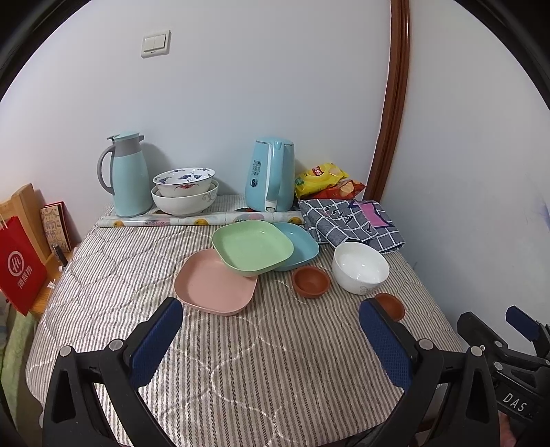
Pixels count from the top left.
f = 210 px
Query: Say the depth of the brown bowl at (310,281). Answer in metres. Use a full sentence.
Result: Relative to the camera, the brown bowl at (310,281) sits at a depth of 0.399 metres.
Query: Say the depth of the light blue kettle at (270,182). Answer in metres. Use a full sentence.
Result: Relative to the camera, the light blue kettle at (270,182) sits at a depth of 0.487 metres.
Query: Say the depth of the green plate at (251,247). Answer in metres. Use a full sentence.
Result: Relative to the camera, the green plate at (251,247) sits at a depth of 0.430 metres.
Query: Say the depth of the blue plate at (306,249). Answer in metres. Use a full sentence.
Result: Relative to the camera, the blue plate at (306,249) sits at a depth of 0.476 metres.
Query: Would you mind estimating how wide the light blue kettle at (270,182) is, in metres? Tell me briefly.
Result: The light blue kettle at (270,182) is roughly 0.129 metres across.
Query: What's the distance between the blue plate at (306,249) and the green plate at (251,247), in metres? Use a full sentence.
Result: Measured in 3D, the distance from the blue plate at (306,249) to the green plate at (251,247) is 0.129 metres.
